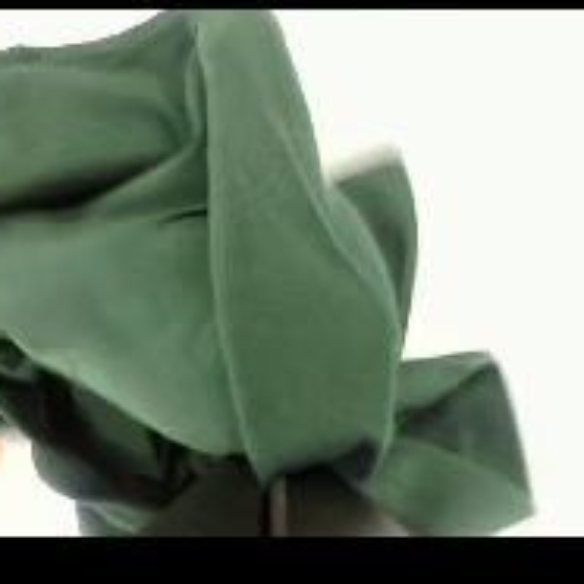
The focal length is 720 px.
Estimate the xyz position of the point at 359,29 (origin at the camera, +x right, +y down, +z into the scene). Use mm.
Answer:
(35, -138, 386)

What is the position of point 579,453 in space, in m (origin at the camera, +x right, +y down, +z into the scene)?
(0.130, 0.073, 0.330)

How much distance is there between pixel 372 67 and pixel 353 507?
0.287 meters

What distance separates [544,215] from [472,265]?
0.040 m

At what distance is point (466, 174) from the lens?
35.1cm

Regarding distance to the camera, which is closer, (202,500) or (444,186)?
(202,500)

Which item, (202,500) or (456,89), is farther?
(456,89)

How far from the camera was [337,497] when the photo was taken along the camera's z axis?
5.83 inches

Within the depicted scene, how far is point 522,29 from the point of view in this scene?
0.326 metres

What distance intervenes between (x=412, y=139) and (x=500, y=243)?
0.069 meters

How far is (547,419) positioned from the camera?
337mm

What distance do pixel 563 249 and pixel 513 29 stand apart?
0.100 metres

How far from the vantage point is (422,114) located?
36.3cm

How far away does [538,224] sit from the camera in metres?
0.335

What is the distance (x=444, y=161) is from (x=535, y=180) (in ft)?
0.148

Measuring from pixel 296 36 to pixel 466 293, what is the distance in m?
0.173

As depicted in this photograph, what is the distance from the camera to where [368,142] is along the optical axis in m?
0.379

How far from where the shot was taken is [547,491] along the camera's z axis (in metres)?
0.334

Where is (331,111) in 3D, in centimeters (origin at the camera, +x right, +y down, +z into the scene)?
(2.1, -9.7, 39.1)

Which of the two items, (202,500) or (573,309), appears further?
(573,309)

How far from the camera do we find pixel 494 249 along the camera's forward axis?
13.66 inches
